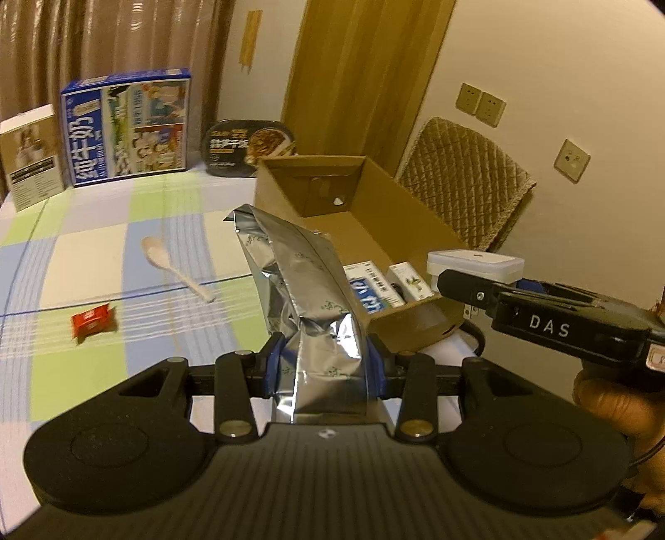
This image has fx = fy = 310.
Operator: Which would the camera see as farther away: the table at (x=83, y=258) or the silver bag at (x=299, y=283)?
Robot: The table
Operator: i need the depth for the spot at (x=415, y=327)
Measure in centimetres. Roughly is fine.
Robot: Around 34 centimetres
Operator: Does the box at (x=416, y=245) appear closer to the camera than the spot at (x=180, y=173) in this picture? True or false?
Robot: True
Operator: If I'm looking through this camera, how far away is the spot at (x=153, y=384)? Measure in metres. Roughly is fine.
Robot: Around 0.08 metres
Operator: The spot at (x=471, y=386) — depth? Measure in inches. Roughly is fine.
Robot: Around 3 inches
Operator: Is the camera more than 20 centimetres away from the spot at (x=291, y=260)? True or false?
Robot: False
